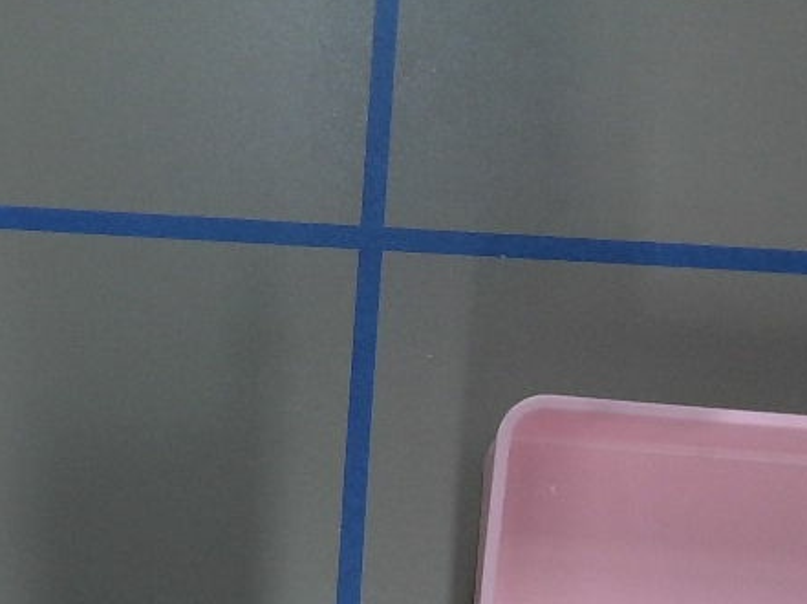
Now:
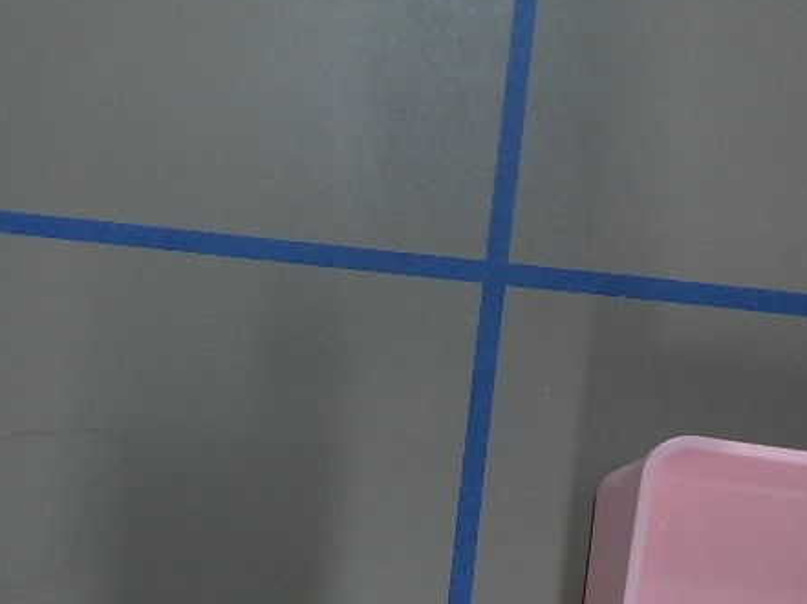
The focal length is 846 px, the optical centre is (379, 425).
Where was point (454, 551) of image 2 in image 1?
[342, 529]
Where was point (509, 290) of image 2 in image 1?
[387, 255]
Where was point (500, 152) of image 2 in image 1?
[371, 112]
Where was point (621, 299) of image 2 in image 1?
[502, 259]
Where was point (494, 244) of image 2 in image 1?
[369, 208]
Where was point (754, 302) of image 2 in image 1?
[639, 257]
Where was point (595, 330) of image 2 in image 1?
[477, 293]
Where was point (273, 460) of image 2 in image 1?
[150, 444]
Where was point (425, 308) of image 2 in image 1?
[301, 278]
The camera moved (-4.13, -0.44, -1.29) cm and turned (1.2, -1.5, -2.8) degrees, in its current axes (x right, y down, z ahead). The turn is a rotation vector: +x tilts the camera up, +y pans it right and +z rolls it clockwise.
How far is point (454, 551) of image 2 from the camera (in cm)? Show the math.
Same point in image 1: (342, 529)
Lens distortion: small
Corrected for the turn = (342, 529) rotated by (-1.2, 1.5, 2.8) degrees = (359, 546)
Disparity in x = 359 - 454 = -95 px
Pixels from centre = 359 - 379 = -20 px
Depth = (focal length · move right - pixels from centre · move ahead) / disparity = (846 · (-4.13) - (-20) · (-1.29)) / (-95) = (-3493.98 - 25.8) / (-95) = -3519.78 / (-95) = 37.1 cm
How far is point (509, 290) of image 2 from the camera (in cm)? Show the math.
Same point in image 1: (387, 255)
Lens distortion: small
Corrected for the turn = (387, 255) rotated by (-1.2, 1.5, 2.8) degrees = (417, 274)
Disparity in x = 417 - 509 = -92 px
Pixels from centre = 417 - 379 = 38 px
Depth = (focal length · move right - pixels from centre · move ahead) / disparity = (846 · (-4.13) - 38 · (-1.29)) / (-92) = (-3493.98 - (-49.02)) / (-92) = -3444.96 / (-92) = 37.4 cm
